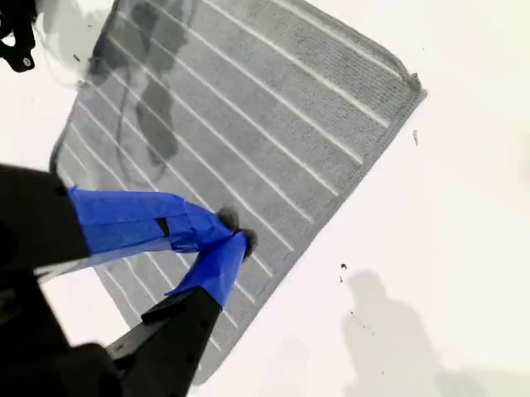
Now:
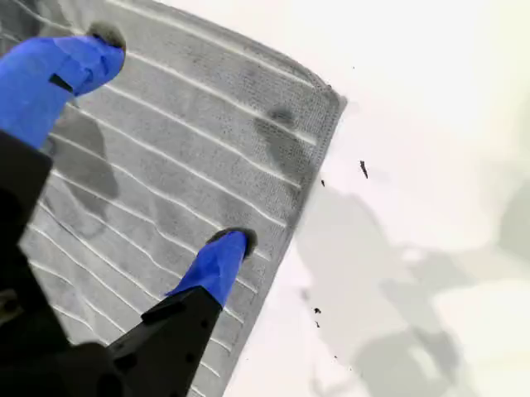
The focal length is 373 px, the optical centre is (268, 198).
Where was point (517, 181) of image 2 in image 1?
out of view
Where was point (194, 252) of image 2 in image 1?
[246, 206]
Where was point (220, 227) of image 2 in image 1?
[277, 187]
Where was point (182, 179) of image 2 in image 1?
[256, 138]
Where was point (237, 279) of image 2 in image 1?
[278, 237]
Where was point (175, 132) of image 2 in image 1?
[263, 98]
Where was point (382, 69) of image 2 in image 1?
[465, 71]
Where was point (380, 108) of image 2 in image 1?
[455, 104]
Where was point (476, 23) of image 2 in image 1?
out of view
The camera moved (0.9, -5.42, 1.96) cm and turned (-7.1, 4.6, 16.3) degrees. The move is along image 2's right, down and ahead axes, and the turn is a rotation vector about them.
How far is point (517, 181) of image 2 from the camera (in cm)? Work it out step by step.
Match in image 1: out of view, so can't triangulate
Estimated depth ≈ 15.3 cm
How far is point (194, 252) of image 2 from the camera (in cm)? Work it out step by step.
Match in image 1: (246, 206)
Lens distortion: small
Corrected for the turn = (246, 206) rotated by (7.1, -4.6, -16.3) degrees = (213, 170)
Shift in y = 170 - 252 = -82 px
Pixels from centre = 170 - 198 = -28 px
Depth = (focal length · move down - pixels from centre · move ahead) / shift = (373 · (-5.42) - (-28) · 1.96) / (-82) = (-2021.66 - (-54.88)) / (-82) = -1966.78 / (-82) = 24.0 cm
